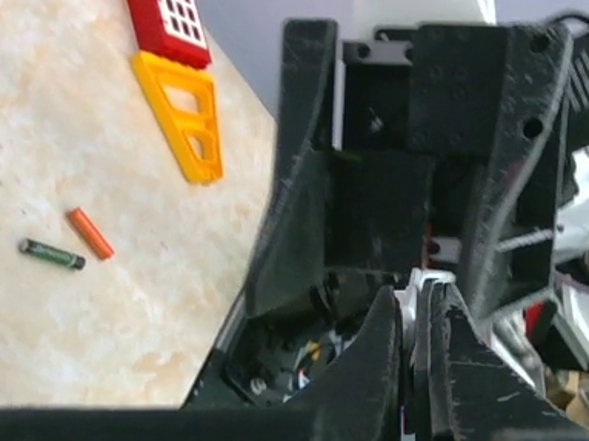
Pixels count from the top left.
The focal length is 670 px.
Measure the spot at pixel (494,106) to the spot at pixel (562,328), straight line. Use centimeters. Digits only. 122.9
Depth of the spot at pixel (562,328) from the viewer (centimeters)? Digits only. 134.0
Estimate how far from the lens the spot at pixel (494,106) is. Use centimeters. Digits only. 24.7
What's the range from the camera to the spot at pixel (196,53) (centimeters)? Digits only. 68.7
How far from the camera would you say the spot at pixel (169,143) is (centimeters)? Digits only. 65.0
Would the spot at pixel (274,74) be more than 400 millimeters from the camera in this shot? Yes
